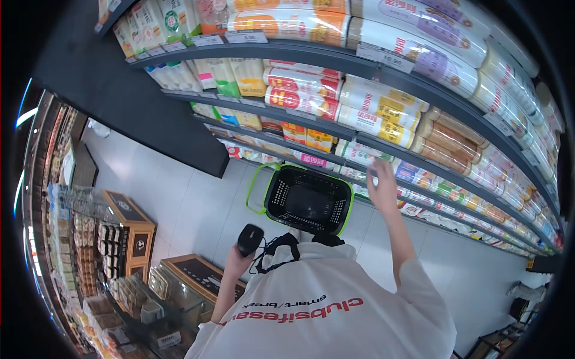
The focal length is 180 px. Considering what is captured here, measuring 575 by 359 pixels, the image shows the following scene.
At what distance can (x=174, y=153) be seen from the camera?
3.625ft

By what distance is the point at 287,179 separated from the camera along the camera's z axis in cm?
140.9

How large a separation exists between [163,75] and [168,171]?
1702 mm

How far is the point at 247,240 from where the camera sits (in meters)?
0.492

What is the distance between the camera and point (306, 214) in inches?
59.26

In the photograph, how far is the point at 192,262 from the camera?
130.5 centimetres

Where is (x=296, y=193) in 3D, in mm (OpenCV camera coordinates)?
(30, 146, 1485)

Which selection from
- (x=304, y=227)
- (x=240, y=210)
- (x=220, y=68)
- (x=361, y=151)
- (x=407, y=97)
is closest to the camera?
(x=407, y=97)

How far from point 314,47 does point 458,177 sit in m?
0.627

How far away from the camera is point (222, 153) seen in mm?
1528

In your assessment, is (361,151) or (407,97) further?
(361,151)

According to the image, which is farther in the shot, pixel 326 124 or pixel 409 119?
pixel 326 124

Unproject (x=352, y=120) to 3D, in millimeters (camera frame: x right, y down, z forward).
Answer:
(175, -160, 498)

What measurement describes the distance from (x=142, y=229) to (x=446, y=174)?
8.259 ft

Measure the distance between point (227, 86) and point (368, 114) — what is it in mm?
496

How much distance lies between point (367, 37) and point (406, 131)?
334 millimetres

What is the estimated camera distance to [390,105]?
16.47 inches

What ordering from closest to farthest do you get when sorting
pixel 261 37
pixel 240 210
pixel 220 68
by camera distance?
pixel 261 37
pixel 220 68
pixel 240 210

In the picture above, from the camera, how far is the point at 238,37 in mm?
293

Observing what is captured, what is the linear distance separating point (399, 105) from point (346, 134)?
195mm

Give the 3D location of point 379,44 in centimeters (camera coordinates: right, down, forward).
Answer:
(13.8, -20.7, 21.1)

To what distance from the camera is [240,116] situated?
2.888 ft

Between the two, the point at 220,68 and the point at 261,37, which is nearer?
the point at 261,37
